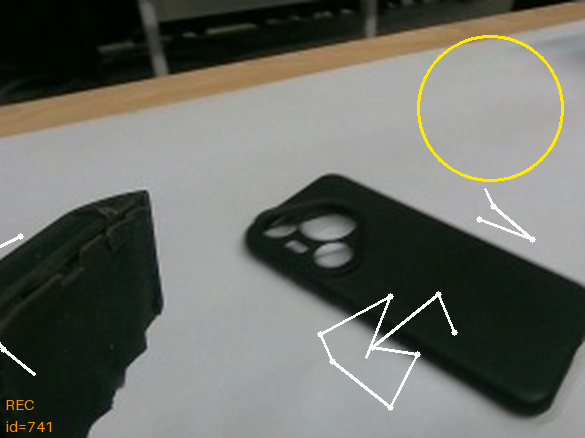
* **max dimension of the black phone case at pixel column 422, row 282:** 0.16 m.
